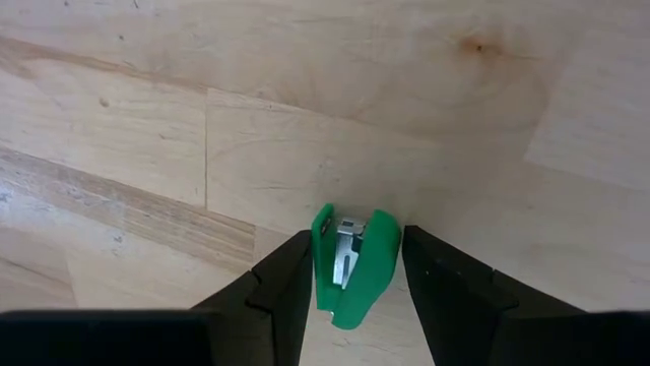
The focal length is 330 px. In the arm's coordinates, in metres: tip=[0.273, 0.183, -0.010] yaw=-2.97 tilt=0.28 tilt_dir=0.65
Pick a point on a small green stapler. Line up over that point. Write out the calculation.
Small green stapler: at (352, 266)
Spot straight below the gripper: (357, 241)
Offset right in the image ~ 0.002 m
Offset up in the image ~ 0.004 m
Image right, in the arm's axes = (cos(yaw), sin(yaw)) = (cos(-2.97), sin(-2.97)) = (-0.985, -0.171)
Image up, in the arm's axes = (-sin(yaw), cos(yaw)) = (0.171, -0.985)
Move = offset right * image right + offset up * image up = 0.002 * (-0.985, -0.171) + 0.004 * (0.171, -0.985) = (-0.001, -0.004) m
Target = tip + move = (0.273, 0.183) + (-0.001, -0.004) = (0.272, 0.179) m
Length of the move = sqrt((-0.001)**2 + (-0.004)**2) = 0.004 m
Lined up before the move (within 0.02 m)? 0.004 < 0.02, so yes
